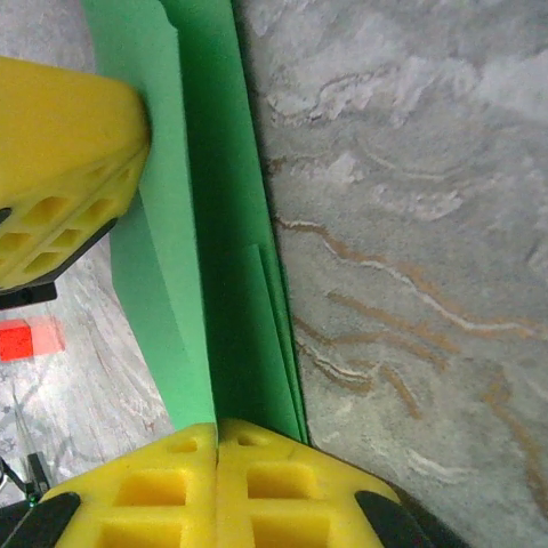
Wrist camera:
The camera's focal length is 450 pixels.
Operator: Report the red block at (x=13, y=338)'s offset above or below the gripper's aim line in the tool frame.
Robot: 162 mm down.
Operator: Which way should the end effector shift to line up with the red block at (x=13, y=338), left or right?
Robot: Left.
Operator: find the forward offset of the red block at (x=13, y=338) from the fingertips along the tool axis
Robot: 285 mm.
